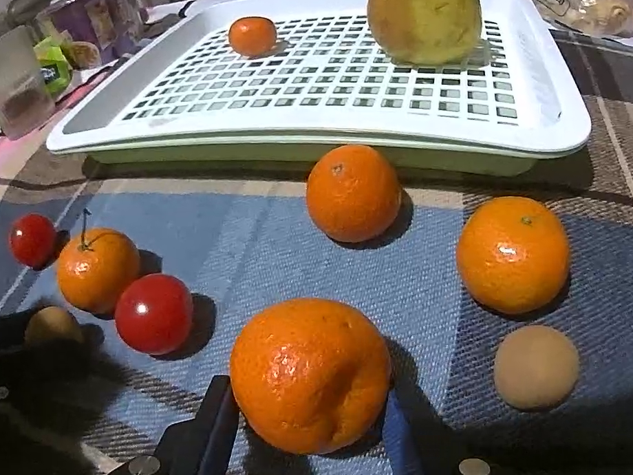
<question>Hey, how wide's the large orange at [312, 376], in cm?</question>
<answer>4.3</answer>
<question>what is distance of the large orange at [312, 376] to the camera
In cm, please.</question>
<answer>9.7</answer>
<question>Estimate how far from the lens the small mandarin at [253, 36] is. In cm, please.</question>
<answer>27.4</answer>
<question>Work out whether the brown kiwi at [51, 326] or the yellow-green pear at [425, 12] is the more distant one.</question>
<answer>yellow-green pear</answer>
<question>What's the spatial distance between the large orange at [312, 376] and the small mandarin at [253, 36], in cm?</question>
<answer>27.1</answer>
